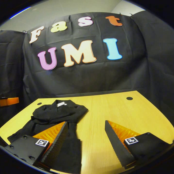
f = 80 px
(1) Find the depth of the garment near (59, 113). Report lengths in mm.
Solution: It's 420 mm away.
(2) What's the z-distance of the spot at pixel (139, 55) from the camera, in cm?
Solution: Somewhere near 71.7 cm.
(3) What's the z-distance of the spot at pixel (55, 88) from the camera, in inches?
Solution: The spot at pixel (55, 88) sits about 38.1 in away.
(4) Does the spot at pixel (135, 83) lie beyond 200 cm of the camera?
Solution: no
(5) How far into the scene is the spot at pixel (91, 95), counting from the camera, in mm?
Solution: Roughly 935 mm.
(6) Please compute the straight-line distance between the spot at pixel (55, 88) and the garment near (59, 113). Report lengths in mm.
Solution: They're about 620 mm apart.
